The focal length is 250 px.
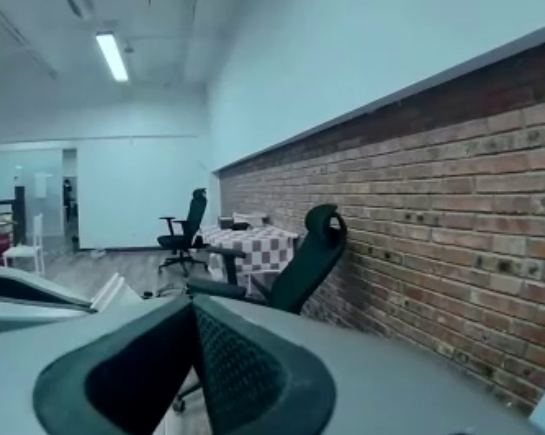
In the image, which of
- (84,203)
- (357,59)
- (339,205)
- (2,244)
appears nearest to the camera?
(357,59)

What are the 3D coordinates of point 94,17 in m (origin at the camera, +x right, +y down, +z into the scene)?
(-1.514, -1.831, 1.374)

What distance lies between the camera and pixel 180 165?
398.5 cm

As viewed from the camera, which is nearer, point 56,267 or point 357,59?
point 357,59

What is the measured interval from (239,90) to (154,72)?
2.18m

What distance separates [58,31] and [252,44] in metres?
2.60

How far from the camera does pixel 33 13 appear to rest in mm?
1295

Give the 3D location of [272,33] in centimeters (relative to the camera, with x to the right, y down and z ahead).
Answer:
(7.6, -132.0, 153.1)

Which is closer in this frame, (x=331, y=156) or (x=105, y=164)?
(x=331, y=156)

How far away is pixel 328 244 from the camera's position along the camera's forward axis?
1.13m

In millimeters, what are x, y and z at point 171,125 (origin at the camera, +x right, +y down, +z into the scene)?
(-1715, -1609, 3818)

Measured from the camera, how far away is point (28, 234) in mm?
2891

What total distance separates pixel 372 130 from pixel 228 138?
84.92 inches

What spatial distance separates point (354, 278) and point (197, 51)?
339.7 cm

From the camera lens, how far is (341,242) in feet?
3.45

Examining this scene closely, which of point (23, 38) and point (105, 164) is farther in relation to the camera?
point (105, 164)

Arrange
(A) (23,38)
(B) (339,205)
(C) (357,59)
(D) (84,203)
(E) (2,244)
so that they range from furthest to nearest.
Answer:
(D) (84,203) > (E) (2,244) > (A) (23,38) > (B) (339,205) > (C) (357,59)

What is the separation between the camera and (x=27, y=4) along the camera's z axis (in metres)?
1.12

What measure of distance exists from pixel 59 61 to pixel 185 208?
3.32 meters

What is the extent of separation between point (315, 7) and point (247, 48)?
1.14 meters

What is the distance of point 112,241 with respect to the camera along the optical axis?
3.62 m

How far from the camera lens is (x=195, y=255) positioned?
3.60 metres

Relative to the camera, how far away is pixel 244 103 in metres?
2.26
